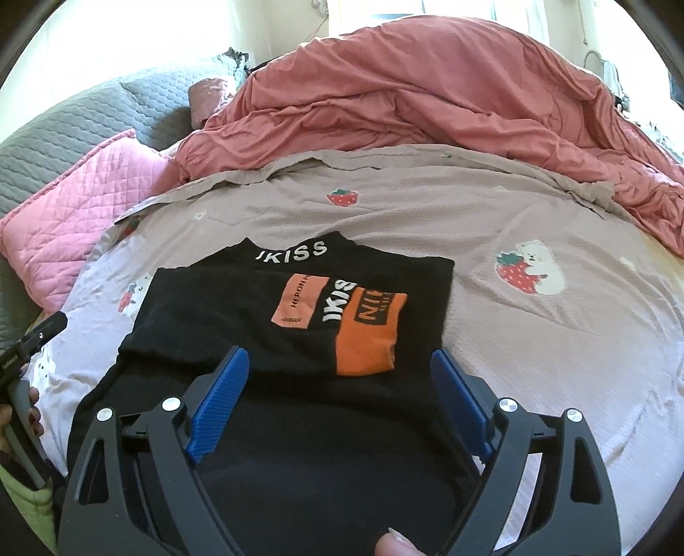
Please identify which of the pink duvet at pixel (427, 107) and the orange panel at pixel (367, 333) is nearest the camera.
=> orange panel
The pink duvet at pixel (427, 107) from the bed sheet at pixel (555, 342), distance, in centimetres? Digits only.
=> 49.6
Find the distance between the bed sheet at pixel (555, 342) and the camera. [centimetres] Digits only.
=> 18.1
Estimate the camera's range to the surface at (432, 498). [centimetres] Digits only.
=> 11.6
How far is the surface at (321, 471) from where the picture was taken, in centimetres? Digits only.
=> 14.6
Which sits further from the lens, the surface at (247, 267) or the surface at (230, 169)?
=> surface at (230, 169)
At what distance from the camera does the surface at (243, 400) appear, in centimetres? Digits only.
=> 19.5
